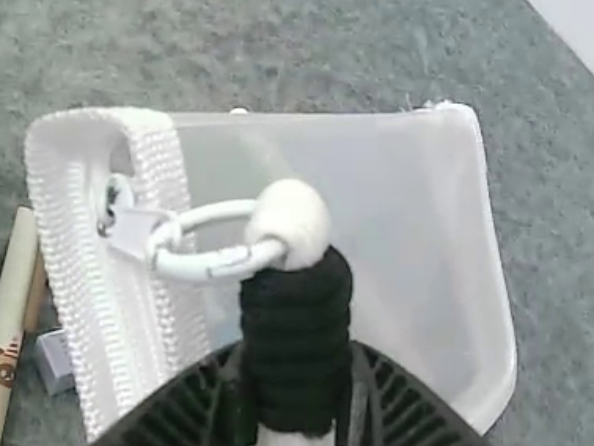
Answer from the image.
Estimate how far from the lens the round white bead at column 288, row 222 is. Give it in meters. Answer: Roughly 0.123 m.
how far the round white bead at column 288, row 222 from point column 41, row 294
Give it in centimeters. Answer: Roughly 15.7 cm in a straight line.
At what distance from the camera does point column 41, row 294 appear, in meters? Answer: 0.251 m from the camera.
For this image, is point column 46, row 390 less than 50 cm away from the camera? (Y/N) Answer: Y
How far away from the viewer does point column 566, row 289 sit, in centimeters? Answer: Roughly 34.6 cm.
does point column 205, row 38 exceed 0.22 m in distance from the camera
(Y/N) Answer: Y
